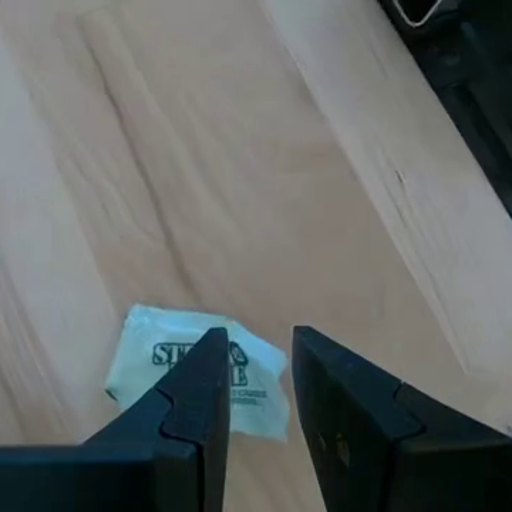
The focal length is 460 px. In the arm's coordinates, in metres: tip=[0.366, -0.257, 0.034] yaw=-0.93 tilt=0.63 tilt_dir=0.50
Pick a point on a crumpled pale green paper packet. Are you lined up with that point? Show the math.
Crumpled pale green paper packet: at (151, 339)
Where the gripper would land if it went straight down: (237, 352)
Error right in the image ≈ -0.026 m
Error up in the image ≈ 0.004 m
Image right, in the arm's axes = (cos(yaw), sin(yaw)) = (cos(-0.93), sin(-0.93)) = (0.598, -0.802)
Image up, in the arm's axes = (-sin(yaw), cos(yaw)) = (0.802, 0.598)
Move = error right · image right + error up · image up = -0.026 · (0.598, -0.802) + 0.004 · (0.802, 0.598) = (-0.012, 0.023) m
Target = tip + move = (0.366, -0.257) + (-0.012, 0.023) = (0.354, -0.234) m
Length of the move = √((-0.012)² + 0.023²) = 0.026 m
Lined up (within 0.02 m)? 0.026 ≥ 0.02, so no
